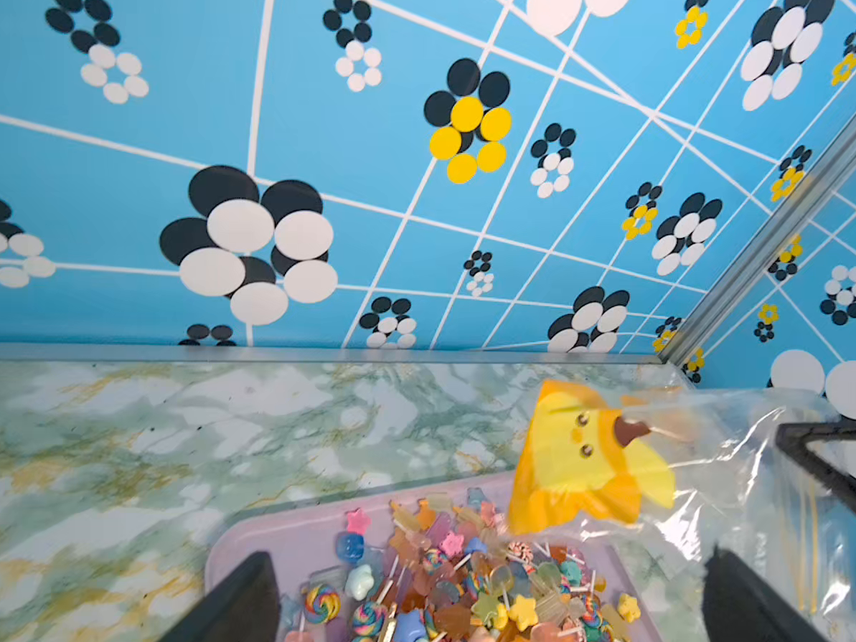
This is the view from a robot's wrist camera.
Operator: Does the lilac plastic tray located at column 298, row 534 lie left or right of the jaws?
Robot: left
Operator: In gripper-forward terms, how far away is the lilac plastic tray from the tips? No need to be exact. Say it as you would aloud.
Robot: twenty-two centimetres
